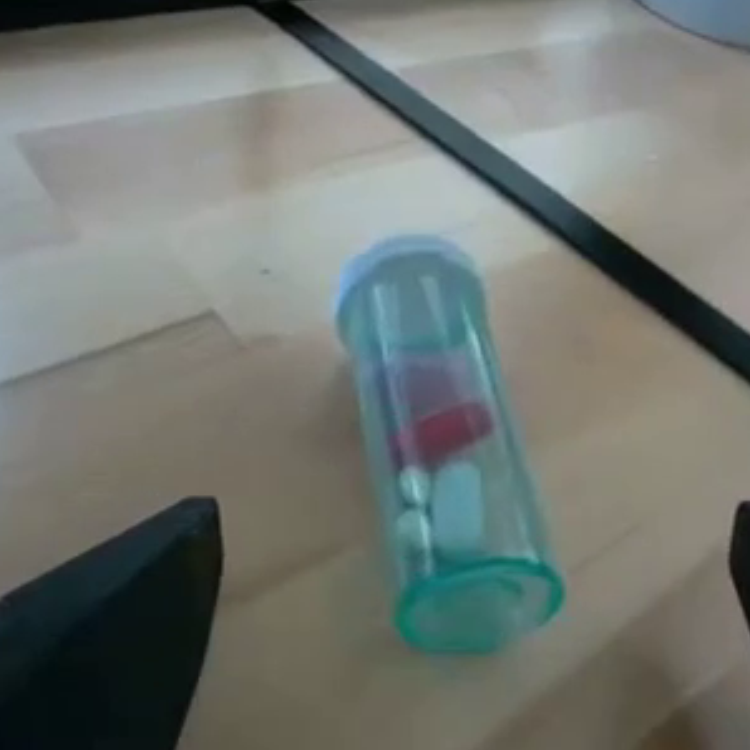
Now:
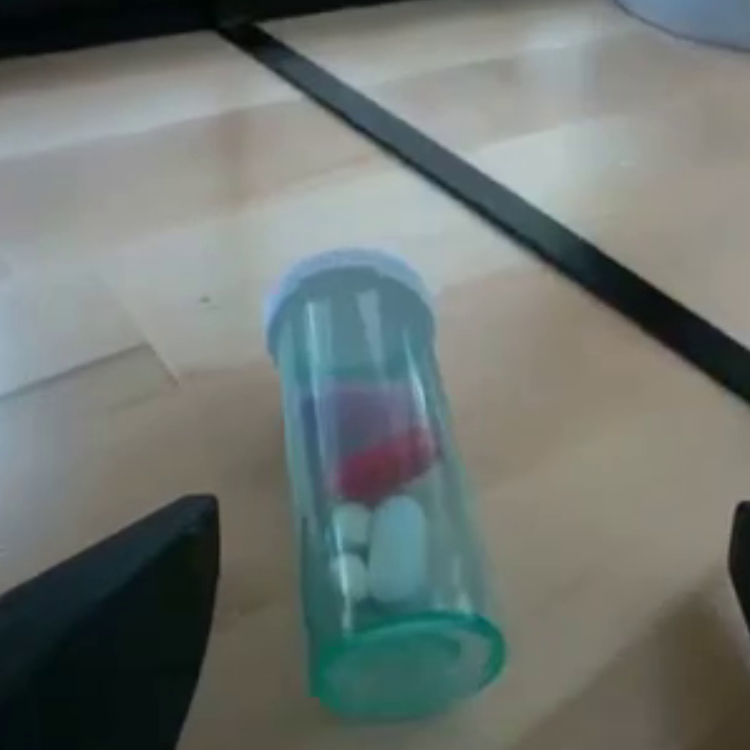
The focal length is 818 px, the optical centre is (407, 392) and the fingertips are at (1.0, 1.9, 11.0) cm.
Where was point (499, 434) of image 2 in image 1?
[534, 407]
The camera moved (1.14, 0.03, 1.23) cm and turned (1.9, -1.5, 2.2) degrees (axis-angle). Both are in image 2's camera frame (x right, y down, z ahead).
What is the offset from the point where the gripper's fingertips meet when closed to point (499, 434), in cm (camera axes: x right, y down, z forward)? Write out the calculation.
In image 1: (534, 407)
Lens distortion: small
Corrected for the turn = (534, 407) rotated by (-1.9, 1.5, -2.2) degrees = (557, 429)
Disparity in x = 557 - 499 = 58 px
Pixels from centre = 557 - 407 = 150 px
Depth = (focal length * move right - pixels from centre * move ahead) / disparity = (818 * 1.14 - 150 * 1.23) / 58 = (932.52 - 184.5) / 58 = 748.02 / 58 = 12.9 cm
Right of the camera = (x - centre x) * depth / focal length = (499 - 407) * 12.9 / 818 = 1.5 cm
Down from the camera = (y - centre y) * depth / focal length = (434 - 392) * 12.9 / 818 = 0.7 cm
From the fingertips = (right, down, depth) - fingertips = (1.5, 0.7, 12.9) - (1.0, 1.9, 11.0) = (0.5, -1.2, 1.9) cm
If I closed now, would that point be between the fingertips? no
